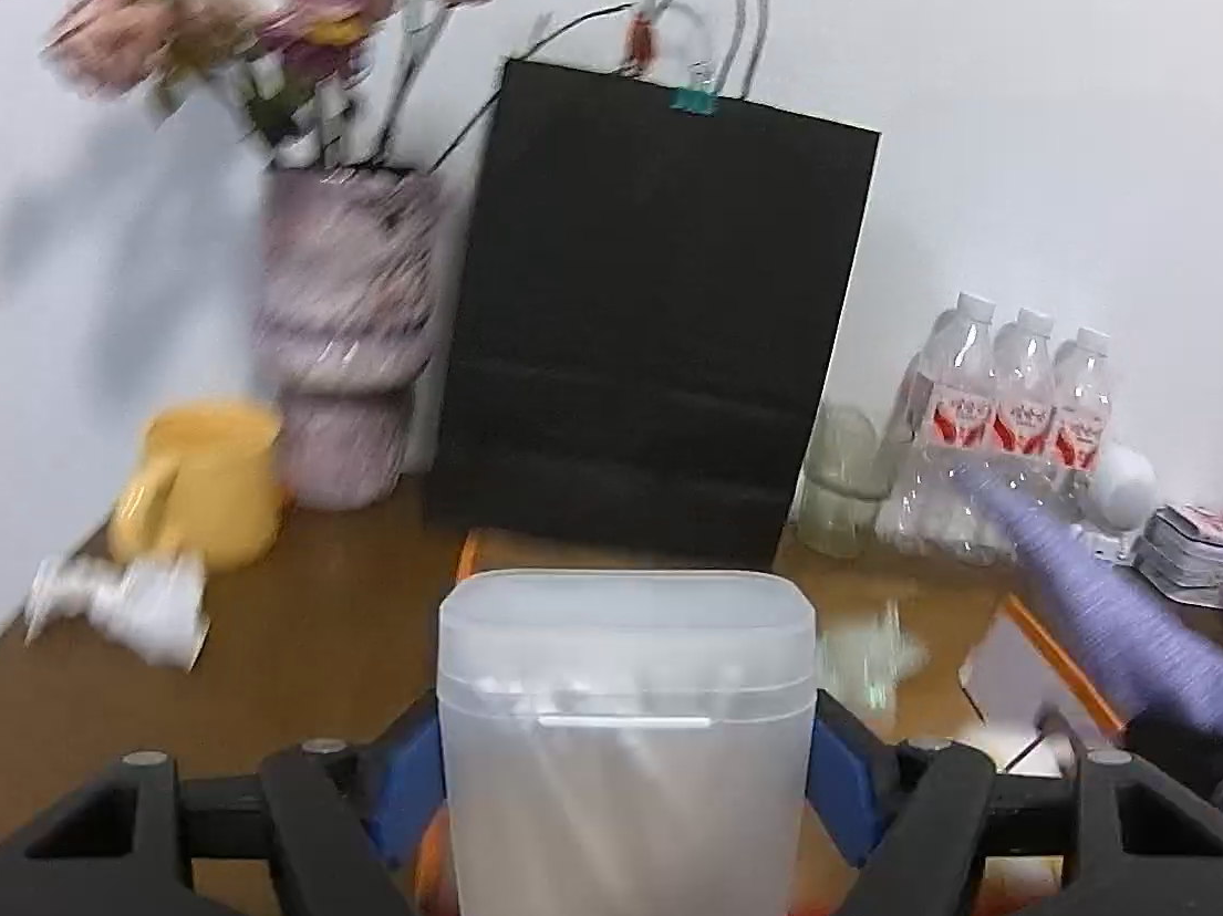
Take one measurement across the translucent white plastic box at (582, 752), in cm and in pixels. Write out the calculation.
Physical size: about 6.0 cm
Opposite edges: (443, 752), (808, 752)
Apparent size = 808 - 443 = 365 px
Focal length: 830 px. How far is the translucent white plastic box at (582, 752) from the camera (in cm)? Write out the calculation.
Depth = focal length * physical size / apparent size = 830 * 6.0 / 365 = 13.6 cm
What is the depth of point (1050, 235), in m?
0.628
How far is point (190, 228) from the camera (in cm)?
59.8
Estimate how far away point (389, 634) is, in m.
0.463
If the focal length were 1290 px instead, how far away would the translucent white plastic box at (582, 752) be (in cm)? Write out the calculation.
Depth = focal length * physical size / apparent size = 1290 * 6.0 / 365 = 21.2 cm
